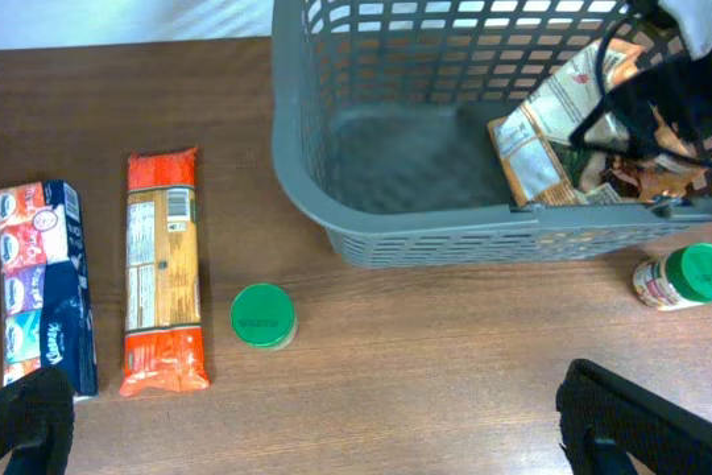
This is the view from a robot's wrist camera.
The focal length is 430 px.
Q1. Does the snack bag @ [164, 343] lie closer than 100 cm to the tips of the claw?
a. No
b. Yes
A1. b

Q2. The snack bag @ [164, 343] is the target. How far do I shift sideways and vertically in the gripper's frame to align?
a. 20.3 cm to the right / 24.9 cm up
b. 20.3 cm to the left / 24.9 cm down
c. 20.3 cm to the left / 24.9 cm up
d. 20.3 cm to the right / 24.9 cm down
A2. b

